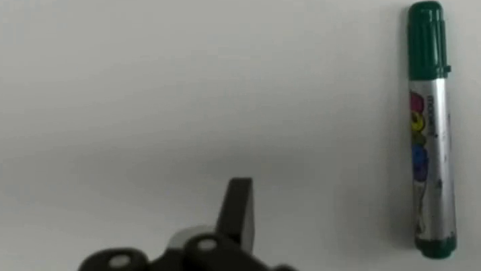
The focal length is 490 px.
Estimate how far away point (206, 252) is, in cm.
11.2
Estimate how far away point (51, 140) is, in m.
0.224
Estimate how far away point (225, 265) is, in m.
0.108
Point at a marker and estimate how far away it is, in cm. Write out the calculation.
Position in the image: (432, 149)
Opposite edges: (425, 1), (437, 259)
Apparent size = √((437 - 425)² + (259 - 1)²) = 258 px
Actual size ≈ 11.6 cm
Distance from the camera = focal length · actual size / apparent size = 490 · 11.6 / 258 = 22.0 cm
